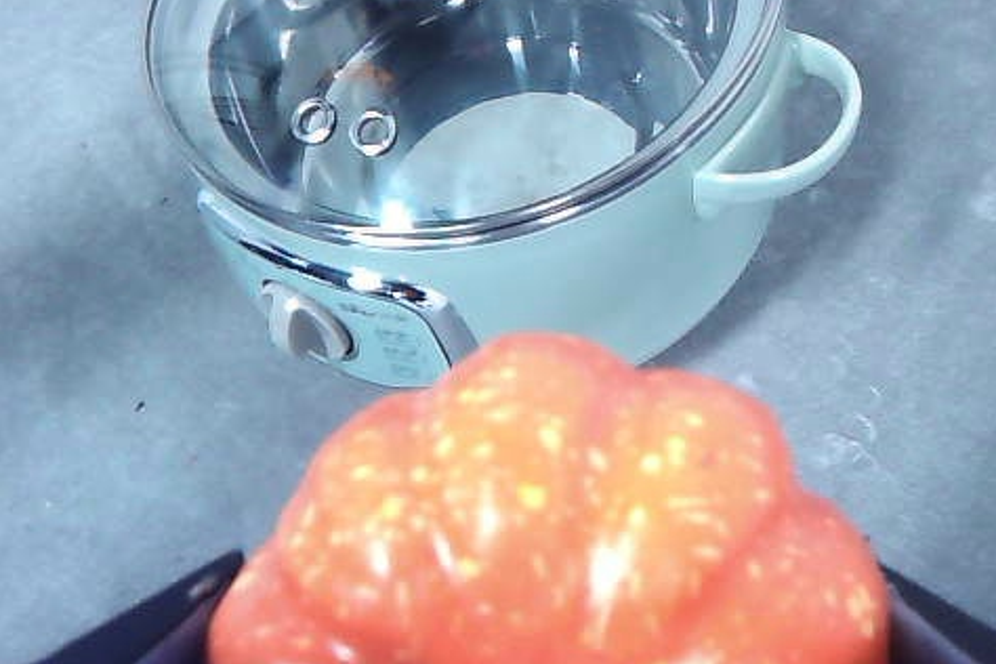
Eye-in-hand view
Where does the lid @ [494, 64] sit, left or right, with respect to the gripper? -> Left.
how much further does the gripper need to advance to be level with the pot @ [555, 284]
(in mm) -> 205 millimeters.
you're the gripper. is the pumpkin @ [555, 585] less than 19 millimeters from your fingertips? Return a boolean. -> False
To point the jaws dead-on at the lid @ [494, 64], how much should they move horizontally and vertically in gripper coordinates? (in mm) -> Left: 27 millimeters and up: 55 millimeters.
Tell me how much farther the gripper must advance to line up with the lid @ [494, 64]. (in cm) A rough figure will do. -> 38 centimeters.
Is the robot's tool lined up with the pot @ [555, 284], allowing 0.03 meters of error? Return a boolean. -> True
